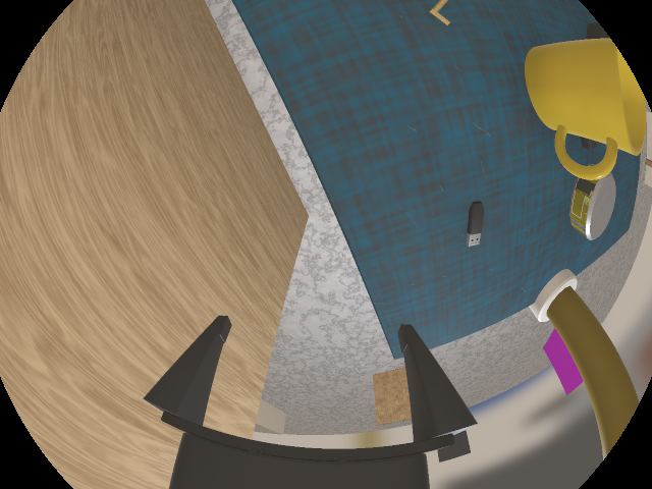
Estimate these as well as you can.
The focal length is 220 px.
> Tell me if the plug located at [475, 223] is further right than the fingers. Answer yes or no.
Yes.
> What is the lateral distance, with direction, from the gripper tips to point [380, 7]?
4.2 centimeters right.
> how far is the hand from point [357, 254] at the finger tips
Around 7.3 centimeters.
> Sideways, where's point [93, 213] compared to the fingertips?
23.6 centimeters left.
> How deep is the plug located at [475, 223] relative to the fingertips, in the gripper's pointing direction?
Around 5.8 centimeters.
